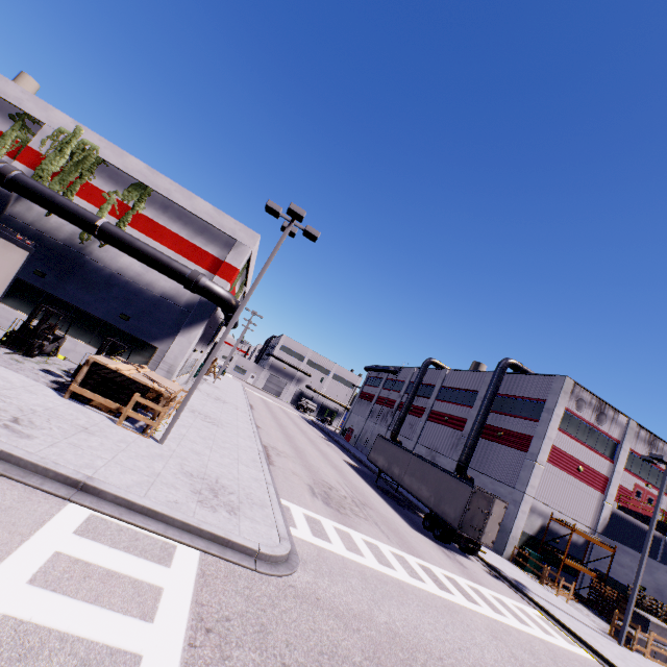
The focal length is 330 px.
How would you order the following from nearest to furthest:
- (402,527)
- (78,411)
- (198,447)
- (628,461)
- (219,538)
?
(219,538) → (78,411) → (198,447) → (402,527) → (628,461)

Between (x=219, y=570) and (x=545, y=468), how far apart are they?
27794 mm

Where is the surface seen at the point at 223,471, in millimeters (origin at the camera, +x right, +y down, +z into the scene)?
(-4059, 5098, 12312)

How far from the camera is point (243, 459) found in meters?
15.2

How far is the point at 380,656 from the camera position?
7.11 meters

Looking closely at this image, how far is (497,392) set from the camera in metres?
31.8

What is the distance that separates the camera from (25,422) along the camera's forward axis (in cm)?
846

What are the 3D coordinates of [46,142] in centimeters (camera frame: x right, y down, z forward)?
(-1489, -992, 1730)

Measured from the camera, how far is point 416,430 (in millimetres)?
41812

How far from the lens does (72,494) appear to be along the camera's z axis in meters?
7.02

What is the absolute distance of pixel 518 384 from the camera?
3161cm

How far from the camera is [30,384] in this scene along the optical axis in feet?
36.4

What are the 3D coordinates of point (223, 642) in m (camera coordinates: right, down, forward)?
(-1.79, 5.03, 5.43)

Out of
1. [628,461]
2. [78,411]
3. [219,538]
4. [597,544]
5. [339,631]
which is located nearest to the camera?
[339,631]

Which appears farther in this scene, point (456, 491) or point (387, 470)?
point (387, 470)

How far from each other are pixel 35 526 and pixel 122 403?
7038 millimetres

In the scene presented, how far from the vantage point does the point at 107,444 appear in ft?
31.6

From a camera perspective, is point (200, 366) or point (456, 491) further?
point (200, 366)

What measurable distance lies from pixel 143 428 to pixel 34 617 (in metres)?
9.20

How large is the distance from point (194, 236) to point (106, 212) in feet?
14.7

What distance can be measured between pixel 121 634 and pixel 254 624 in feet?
7.87

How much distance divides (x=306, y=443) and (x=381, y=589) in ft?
75.6

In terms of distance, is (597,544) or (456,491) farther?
(597,544)
